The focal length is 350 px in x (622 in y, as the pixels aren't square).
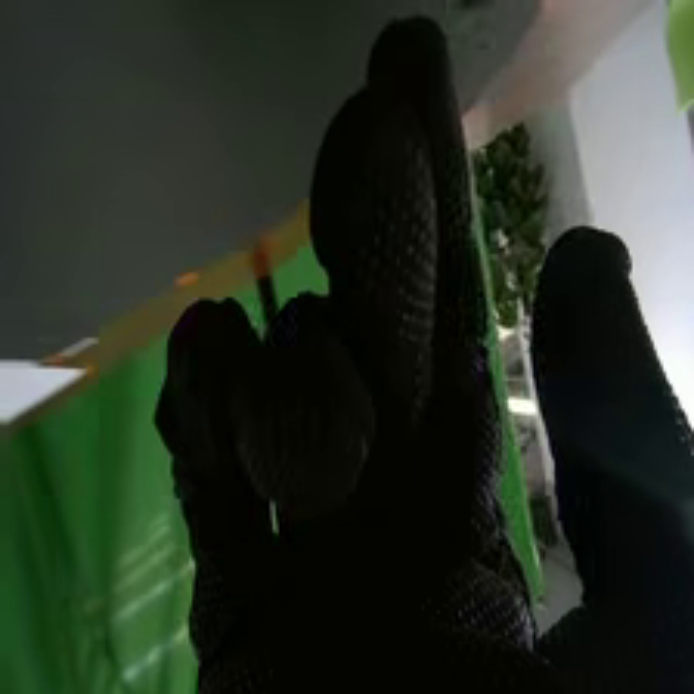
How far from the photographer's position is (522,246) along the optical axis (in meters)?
2.572

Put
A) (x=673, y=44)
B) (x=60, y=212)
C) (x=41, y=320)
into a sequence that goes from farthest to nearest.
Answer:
(x=673, y=44) > (x=41, y=320) > (x=60, y=212)

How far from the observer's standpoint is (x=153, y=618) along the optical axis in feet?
4.095

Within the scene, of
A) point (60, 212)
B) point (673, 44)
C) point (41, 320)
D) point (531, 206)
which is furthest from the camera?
point (531, 206)

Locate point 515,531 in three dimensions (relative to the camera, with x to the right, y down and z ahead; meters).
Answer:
(0.672, 0.427, 1.416)

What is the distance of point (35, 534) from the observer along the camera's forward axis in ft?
3.833

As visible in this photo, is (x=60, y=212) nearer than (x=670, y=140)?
Yes

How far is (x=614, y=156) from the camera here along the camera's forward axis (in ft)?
7.233

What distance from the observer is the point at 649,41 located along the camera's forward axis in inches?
78.72

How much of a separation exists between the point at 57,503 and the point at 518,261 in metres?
2.740

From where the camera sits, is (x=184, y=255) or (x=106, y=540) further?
(x=106, y=540)

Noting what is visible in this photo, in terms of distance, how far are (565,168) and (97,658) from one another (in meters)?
2.929

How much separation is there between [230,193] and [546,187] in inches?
109.28

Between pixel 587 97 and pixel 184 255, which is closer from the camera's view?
pixel 184 255

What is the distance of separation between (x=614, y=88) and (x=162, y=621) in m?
2.880

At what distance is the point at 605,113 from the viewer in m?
2.205

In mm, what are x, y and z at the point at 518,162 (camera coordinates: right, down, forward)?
(1236, -753, 2557)

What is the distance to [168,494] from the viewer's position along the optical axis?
4.199 feet

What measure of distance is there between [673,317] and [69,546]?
3.148 m

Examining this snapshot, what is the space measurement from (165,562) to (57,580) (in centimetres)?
33.4

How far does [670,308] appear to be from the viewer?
7.033ft

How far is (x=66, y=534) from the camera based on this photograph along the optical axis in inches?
47.00

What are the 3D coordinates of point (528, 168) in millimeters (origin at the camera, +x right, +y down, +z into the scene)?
(1295, -722, 2538)
